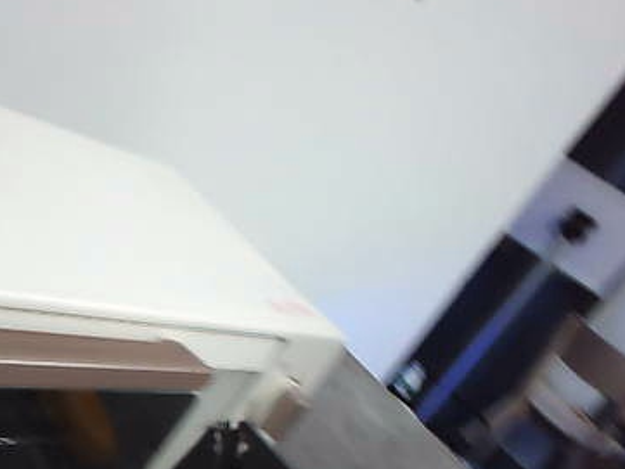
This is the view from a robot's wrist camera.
Along the camera's viewing axis, how much farther is point [405, 225] than point [96, 70]?
59.6 cm

Which has the larger distance to the camera, point [115, 56] or point [331, 163]?
Point [331, 163]

I'm wondering how far point [405, 225] is from point [331, 163].
28.6 cm

